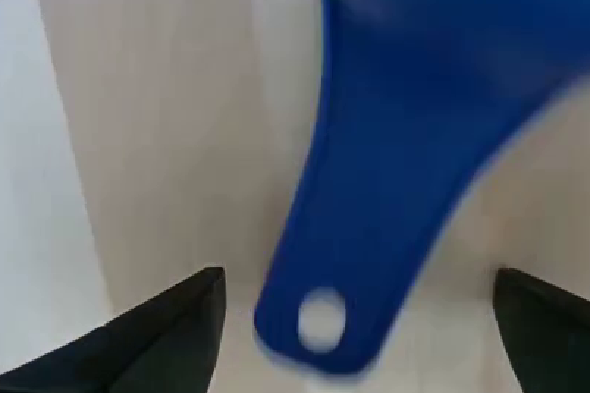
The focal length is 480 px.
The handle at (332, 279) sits 115 millimetres from the camera.
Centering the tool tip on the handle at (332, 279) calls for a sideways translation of 5 millimetres to the left.
